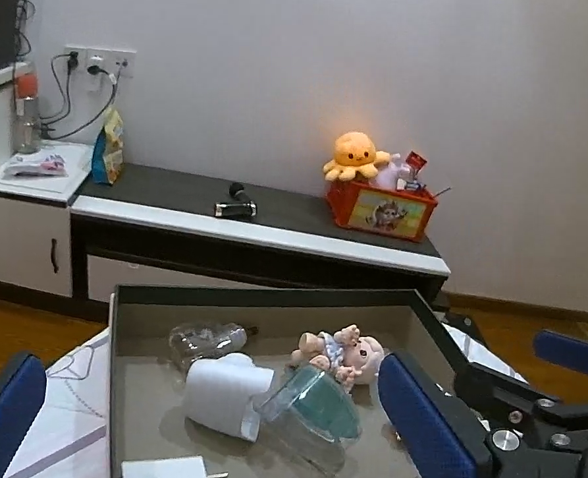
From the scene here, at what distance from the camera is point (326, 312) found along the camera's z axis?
13.74 inches

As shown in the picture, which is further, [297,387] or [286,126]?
[286,126]

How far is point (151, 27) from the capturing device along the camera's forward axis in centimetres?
107.1

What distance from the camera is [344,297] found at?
35.1 centimetres

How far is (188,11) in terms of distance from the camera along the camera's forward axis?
1.066m

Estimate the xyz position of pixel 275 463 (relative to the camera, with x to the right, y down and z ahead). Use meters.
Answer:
(-0.006, 0.151, 0.245)

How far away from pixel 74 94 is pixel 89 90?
56 millimetres

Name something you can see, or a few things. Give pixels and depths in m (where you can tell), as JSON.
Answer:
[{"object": "teal-lidded clear case", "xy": [310, 404]}, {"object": "dark-rimmed tray", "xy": [264, 293], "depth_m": 0.319}]

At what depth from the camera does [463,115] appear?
1368mm

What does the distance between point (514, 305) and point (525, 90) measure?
1.092 m

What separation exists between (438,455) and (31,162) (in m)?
1.253

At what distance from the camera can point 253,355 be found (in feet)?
1.059

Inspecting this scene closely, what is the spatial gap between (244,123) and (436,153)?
716 mm

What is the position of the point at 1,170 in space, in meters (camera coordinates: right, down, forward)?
(-0.837, -0.205, 0.942)

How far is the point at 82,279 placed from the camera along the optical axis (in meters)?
1.088

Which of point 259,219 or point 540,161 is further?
point 540,161

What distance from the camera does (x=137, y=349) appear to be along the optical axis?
0.287 metres

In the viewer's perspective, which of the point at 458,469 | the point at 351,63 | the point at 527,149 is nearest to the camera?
the point at 458,469
